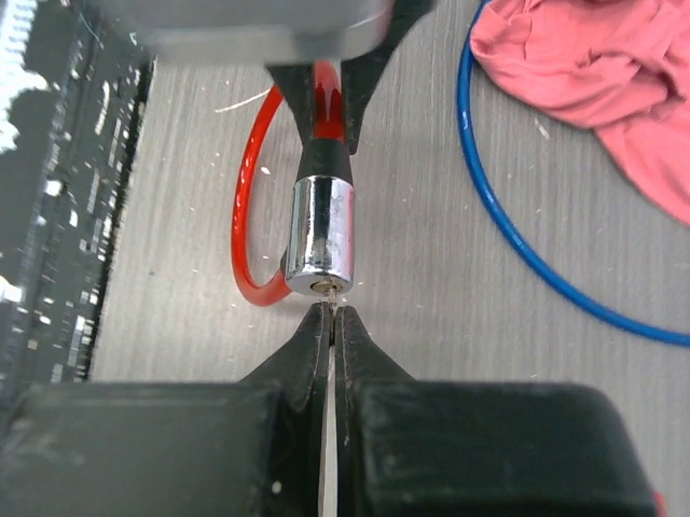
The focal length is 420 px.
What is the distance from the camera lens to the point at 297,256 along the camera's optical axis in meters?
0.146

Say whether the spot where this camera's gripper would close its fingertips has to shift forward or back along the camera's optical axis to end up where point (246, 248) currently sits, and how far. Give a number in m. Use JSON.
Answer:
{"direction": "forward", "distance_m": 0.221}

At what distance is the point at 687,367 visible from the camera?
0.387 m

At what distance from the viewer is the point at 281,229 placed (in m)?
0.376

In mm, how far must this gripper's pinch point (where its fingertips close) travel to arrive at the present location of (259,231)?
240

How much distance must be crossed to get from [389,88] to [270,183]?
5.81 inches

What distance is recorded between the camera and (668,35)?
36.2 centimetres

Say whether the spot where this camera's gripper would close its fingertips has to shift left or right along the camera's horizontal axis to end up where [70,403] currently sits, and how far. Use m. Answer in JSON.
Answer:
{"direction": "left", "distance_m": 0.019}

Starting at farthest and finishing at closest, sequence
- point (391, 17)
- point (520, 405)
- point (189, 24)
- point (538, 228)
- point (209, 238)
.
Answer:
point (538, 228) > point (209, 238) > point (391, 17) > point (189, 24) > point (520, 405)

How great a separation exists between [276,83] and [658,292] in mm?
412

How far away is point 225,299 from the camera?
364 mm

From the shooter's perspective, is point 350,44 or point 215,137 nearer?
point 350,44

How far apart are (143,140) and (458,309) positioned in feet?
1.052

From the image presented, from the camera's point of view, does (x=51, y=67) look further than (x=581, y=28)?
No

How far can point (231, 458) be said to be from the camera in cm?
3.2

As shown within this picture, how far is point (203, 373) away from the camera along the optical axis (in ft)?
1.162

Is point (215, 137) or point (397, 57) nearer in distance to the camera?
point (215, 137)

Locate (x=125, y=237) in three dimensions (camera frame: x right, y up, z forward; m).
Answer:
(-0.185, 0.022, 0.365)

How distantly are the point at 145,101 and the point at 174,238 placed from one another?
13.2cm

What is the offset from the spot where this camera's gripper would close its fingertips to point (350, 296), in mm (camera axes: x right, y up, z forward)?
(12, -11, 223)

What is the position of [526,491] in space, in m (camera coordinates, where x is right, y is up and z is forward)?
(0.013, -0.016, 0.030)

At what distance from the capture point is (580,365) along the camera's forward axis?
1.245 feet

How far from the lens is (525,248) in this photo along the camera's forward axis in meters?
0.382

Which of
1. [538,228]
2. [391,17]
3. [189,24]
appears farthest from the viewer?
[538,228]

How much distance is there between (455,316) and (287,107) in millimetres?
246

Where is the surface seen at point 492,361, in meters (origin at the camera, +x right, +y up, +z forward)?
(0.136, -0.087, 0.374)

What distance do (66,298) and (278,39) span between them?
0.370m
